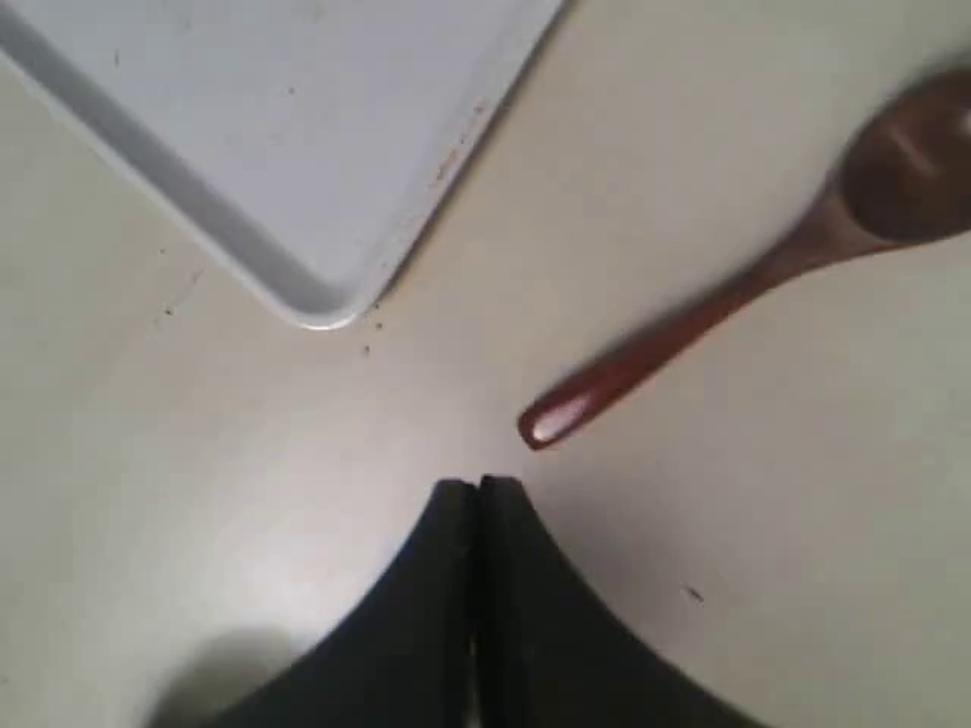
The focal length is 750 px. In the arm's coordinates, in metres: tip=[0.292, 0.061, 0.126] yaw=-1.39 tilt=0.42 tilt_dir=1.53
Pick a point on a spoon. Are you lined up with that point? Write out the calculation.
Spoon: at (898, 193)
Spot straight below the gripper: (647, 328)
Offset right in the picture ≈ 0.067 m
Offset up in the picture ≈ 0.047 m
Picture right, in the arm's axes = (cos(yaw), sin(yaw)) = (cos(-1.39), sin(-1.39)) = (0.180, -0.984)
Picture up, in the arm's axes = (-sin(yaw), cos(yaw)) = (0.984, 0.180)
Move = offset right · picture right + offset up · picture up = 0.067 · (0.180, -0.984) + 0.047 · (0.984, 0.180) = (0.058, -0.057) m
New position = tip + move = (0.292, 0.061) + (0.058, -0.057) = (0.350, 0.004) m
Distance to move = √(0.058² + (-0.057)²) = 0.081 m
Lined up (within 0.02 m)? 0.081 ≥ 0.02, so no
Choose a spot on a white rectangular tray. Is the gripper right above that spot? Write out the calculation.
White rectangular tray: at (305, 129)
Spot straight below the gripper: (647, 328)
Offset right in the picture ≈ -0.136 m
Offset up in the picture ≈ 0.059 m
Picture right, in the arm's axes = (cos(yaw), sin(yaw)) = (cos(-1.39), sin(-1.39)) = (0.180, -0.984)
Picture up, in the arm's axes = (-sin(yaw), cos(yaw)) = (0.984, 0.180)
Move = offset right · picture right + offset up · picture up = -0.136 · (0.180, -0.984) + 0.059 · (0.984, 0.180) = (0.034, 0.144) m
New position = tip + move = (0.292, 0.061) + (0.034, 0.144) = (0.326, 0.205) m
Distance to move = √(0.034² + 0.144²) = 0.148 m
Lined up (within 0.02 m)? 0.148 ≥ 0.02, so no
